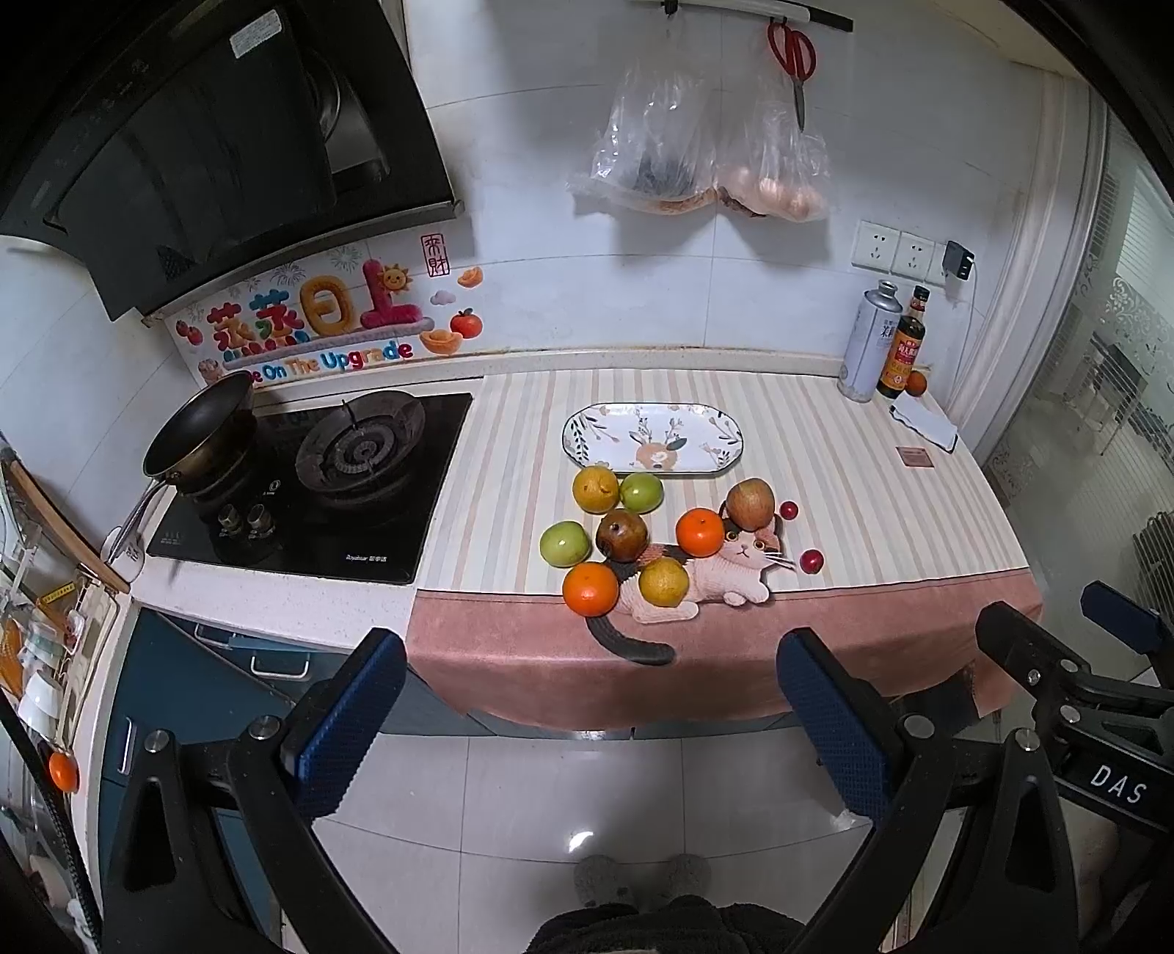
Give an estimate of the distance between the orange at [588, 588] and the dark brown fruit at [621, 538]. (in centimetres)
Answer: 7.5 cm
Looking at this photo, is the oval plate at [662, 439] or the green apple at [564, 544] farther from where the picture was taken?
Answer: the oval plate
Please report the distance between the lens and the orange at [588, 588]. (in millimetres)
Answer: 500 mm
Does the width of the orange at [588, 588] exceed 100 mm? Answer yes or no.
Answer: no
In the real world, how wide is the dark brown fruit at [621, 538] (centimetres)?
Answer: 6.3 cm
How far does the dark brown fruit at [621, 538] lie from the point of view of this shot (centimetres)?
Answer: 53.5 cm
